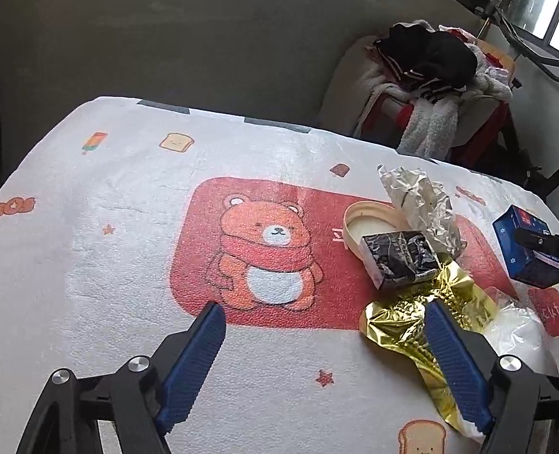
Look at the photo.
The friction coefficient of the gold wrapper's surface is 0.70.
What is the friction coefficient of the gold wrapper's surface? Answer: 0.70
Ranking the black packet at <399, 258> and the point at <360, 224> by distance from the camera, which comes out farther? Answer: the point at <360, 224>
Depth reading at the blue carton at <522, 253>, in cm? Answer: approximately 23.4 centimeters
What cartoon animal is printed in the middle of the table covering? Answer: A bear wearing a scarf
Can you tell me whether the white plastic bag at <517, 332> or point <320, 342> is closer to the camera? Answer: the white plastic bag at <517, 332>
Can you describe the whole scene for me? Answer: A robot gripper with two dark, blue-padded fingers is open over a table with a white covering printed with a cartoon bear and small food pictures. On the right side are a crumpled gold wrapper, crumpled silver foil, a tan ring-shaped item, a small dark block-like item, clear or white plastic and a blue box. Behind the table, a chair is piled with clothes or fabric in front of a dark grey wall.
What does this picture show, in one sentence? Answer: An open gripper reaches over a table with a cartoon-printed cover, where foil, wrappers and a few small items are gathered on the right.
